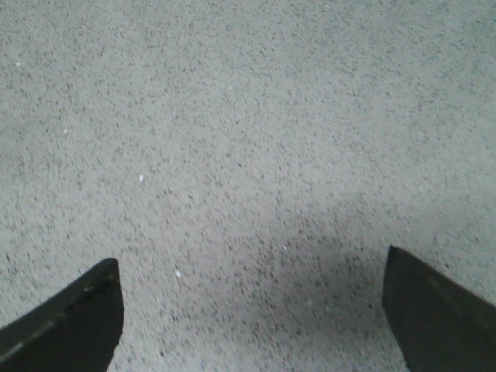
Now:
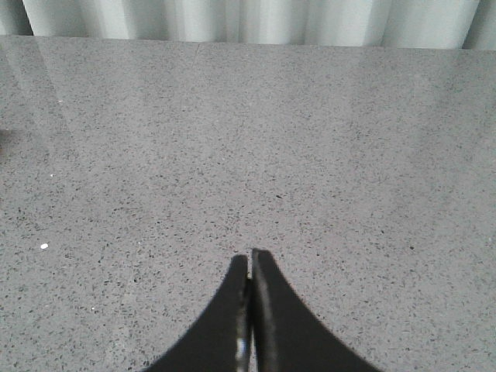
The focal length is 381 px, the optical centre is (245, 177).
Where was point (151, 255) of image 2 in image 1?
[175, 321]
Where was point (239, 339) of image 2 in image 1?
on the gripper
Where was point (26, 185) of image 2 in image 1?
[8, 219]
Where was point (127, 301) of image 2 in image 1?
out of view
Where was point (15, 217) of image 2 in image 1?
[5, 271]
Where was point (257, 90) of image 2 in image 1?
[280, 24]
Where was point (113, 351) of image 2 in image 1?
out of view
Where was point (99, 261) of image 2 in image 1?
hidden
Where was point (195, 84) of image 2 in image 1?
[194, 18]
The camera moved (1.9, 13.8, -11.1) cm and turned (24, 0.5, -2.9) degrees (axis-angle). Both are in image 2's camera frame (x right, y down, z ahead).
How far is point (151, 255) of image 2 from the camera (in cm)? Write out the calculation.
Match in image 1: (175, 321)
Lens distortion: small
Without the rotation = (175, 321) rotated by (-24, -0.5, 2.9) degrees = (135, 549)
Disparity in y = 549 - 255 = 294 px
Pixels from centre = 549 - 177 = 372 px
Depth = (focal length * move down - pixels from centre * move ahead) / disparity = (381 * 13.8 - 372 * (-11.1)) / 294 = (5257.8 - (-4129.2)) / 294 = 9387 / 294 = 31.9 cm
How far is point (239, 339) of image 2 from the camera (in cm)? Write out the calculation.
Match in image 1: it moves with the camera, so can't triangulate
Estimated depth: about 7.1 cm
